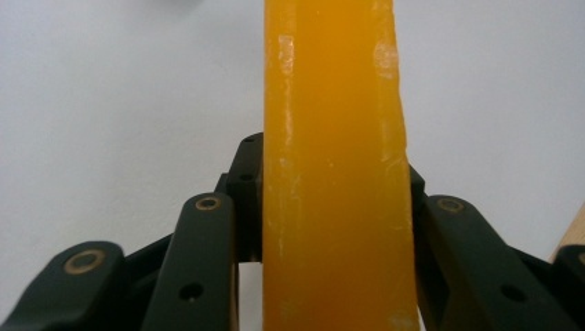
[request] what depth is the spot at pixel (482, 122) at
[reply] Roughly 7.0 inches.
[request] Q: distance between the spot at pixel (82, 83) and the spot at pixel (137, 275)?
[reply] Roughly 5.7 inches.
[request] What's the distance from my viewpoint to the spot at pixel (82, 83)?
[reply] Roughly 6.4 inches.
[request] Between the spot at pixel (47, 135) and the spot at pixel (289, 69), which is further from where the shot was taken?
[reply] The spot at pixel (47, 135).
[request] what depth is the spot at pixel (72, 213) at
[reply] Roughly 6.0 inches.
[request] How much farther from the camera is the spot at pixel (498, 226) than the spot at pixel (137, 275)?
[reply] Roughly 4.0 inches.
